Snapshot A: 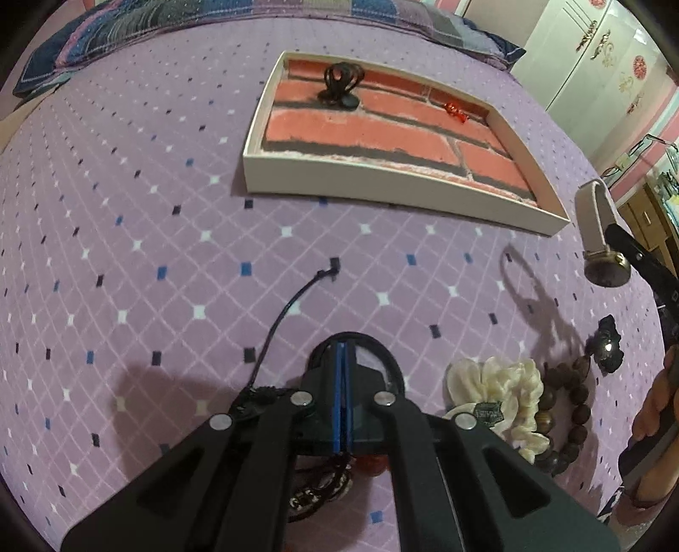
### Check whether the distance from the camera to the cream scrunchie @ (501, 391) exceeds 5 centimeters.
Yes

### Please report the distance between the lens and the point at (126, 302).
~11.8 centimeters

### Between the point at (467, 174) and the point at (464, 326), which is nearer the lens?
The point at (464, 326)

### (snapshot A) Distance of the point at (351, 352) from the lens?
~10.8 centimeters

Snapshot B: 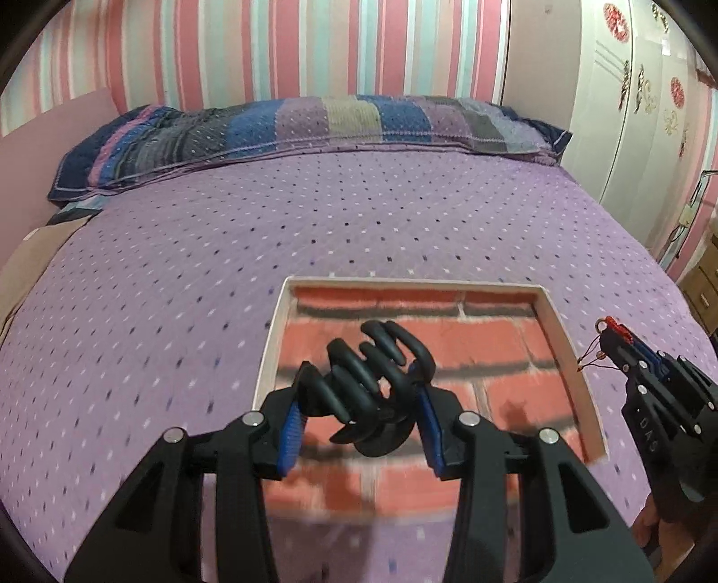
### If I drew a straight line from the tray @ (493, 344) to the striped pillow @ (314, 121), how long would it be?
~79.0 centimeters

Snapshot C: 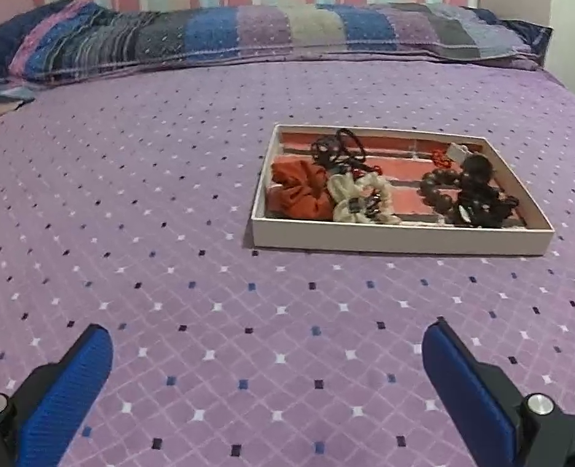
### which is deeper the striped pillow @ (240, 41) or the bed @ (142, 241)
The striped pillow

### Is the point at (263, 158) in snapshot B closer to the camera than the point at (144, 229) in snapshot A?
No

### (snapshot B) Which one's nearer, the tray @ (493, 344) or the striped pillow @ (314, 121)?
The tray

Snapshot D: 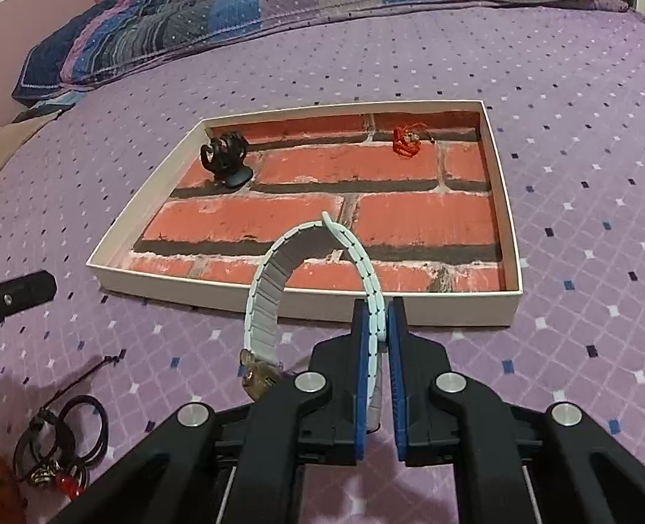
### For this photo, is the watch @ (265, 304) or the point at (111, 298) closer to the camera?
The watch @ (265, 304)

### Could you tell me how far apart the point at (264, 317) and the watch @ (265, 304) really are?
~0.5 centimeters

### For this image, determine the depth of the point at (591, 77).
~38.6 centimeters

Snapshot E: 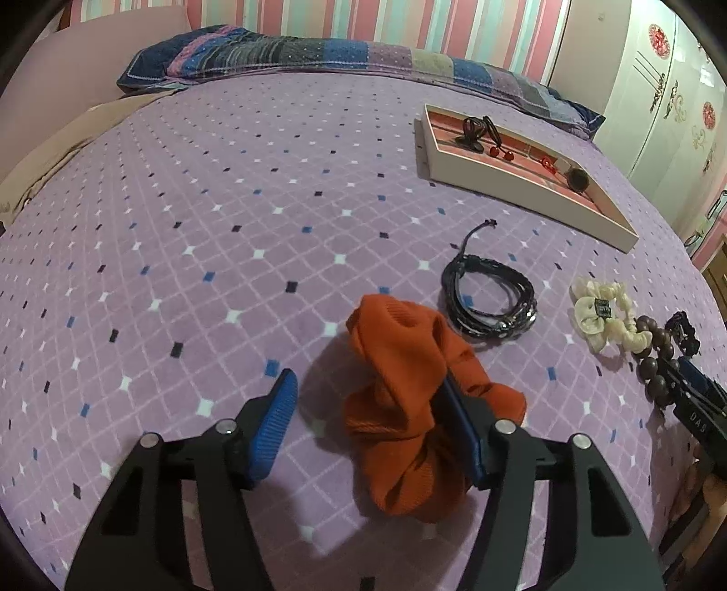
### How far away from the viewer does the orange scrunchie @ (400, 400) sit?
~7.6 centimeters

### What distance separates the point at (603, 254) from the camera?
~25.0 centimeters

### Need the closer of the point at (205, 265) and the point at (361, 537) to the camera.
The point at (361, 537)

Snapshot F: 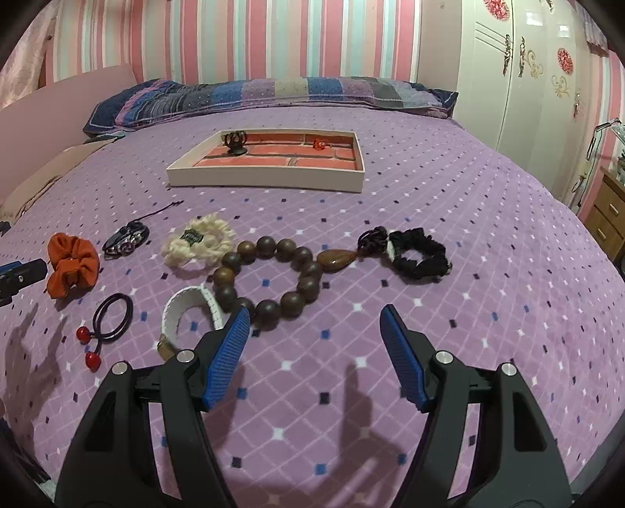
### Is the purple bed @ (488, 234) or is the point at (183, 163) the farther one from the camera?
The point at (183, 163)

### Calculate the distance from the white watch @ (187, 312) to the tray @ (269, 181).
~23.4 centimeters

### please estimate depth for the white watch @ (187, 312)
~18.1 centimeters

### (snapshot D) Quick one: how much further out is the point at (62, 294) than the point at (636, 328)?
~14.7 centimeters

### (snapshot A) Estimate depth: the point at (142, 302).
~12.1 centimeters

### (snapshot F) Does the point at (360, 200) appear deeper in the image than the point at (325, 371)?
Yes

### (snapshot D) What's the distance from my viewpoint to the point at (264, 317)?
~14.9 centimeters

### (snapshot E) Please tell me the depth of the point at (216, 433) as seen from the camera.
~6.7 centimeters

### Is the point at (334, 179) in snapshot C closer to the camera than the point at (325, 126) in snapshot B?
Yes

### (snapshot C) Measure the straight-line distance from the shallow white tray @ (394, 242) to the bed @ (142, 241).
~26.4 centimeters

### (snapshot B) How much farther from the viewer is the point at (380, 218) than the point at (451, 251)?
~6.2 centimeters

